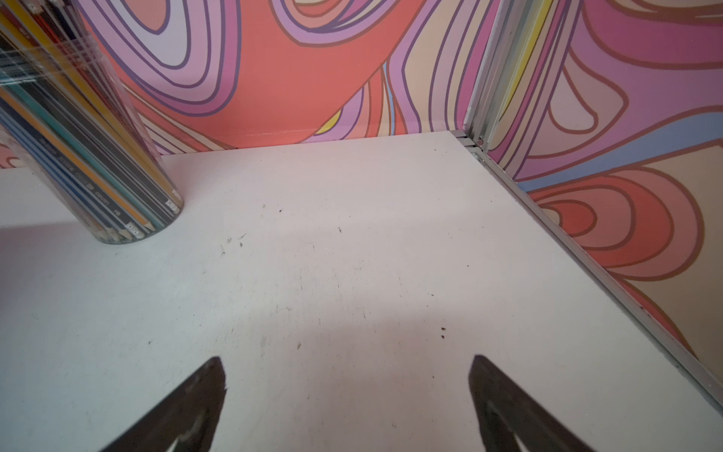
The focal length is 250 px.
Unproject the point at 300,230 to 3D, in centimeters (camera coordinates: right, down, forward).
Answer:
(-5.1, 0.5, 26.1)

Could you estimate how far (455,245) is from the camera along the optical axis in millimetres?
246

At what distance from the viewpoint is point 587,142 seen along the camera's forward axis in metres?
0.27

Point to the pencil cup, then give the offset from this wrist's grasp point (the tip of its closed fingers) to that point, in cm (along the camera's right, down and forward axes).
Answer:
(90,156), offset (-20.8, -10.2, 10.6)

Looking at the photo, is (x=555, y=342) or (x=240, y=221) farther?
(x=240, y=221)

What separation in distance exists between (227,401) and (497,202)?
1.008 ft

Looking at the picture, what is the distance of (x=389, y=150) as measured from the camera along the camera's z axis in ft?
1.22

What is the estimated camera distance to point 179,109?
0.37 metres

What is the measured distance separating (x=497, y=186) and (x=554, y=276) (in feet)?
0.41

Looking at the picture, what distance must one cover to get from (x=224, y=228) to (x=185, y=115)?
0.22 m

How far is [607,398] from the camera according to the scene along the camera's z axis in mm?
158

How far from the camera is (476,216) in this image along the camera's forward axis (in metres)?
0.27

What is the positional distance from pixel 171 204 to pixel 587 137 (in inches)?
17.73

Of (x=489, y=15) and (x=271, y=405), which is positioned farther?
(x=489, y=15)

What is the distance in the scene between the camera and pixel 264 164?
13.75 inches

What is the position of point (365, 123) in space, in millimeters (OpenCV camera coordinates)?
(27, -157, 420)

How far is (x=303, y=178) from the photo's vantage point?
1.068 ft

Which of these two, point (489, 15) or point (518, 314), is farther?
point (489, 15)
